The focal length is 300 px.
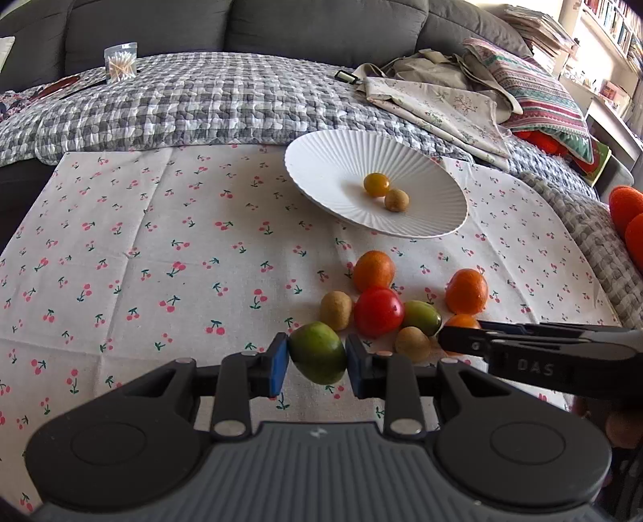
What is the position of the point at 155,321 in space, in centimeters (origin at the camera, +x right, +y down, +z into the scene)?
(-12.2, 3.9, 20.1)

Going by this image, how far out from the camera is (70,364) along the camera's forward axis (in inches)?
6.21

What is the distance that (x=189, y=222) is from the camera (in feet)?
0.90

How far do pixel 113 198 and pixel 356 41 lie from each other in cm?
78.0

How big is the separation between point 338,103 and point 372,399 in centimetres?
42.7

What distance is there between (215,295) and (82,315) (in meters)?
0.12

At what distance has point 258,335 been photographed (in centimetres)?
21.1

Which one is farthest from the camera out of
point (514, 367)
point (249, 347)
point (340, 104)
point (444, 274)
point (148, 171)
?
point (340, 104)

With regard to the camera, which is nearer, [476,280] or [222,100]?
[476,280]

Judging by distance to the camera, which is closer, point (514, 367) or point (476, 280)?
point (514, 367)

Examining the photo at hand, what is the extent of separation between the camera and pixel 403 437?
0.188ft

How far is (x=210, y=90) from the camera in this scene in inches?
14.59

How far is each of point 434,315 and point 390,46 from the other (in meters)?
0.85

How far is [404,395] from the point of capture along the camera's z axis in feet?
0.24

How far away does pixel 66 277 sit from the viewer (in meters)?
0.20

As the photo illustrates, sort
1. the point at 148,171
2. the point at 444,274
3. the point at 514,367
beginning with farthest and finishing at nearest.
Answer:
1. the point at 148,171
2. the point at 444,274
3. the point at 514,367

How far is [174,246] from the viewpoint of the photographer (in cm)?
25.2

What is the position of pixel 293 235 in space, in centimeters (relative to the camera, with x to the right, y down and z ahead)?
(-2.2, -3.3, 28.1)

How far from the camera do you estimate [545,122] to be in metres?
0.50

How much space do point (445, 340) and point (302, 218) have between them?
178 mm

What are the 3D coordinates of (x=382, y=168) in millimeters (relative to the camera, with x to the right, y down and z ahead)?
(87, -134, 375)

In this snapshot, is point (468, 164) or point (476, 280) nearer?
point (476, 280)

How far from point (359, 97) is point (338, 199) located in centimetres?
27.2
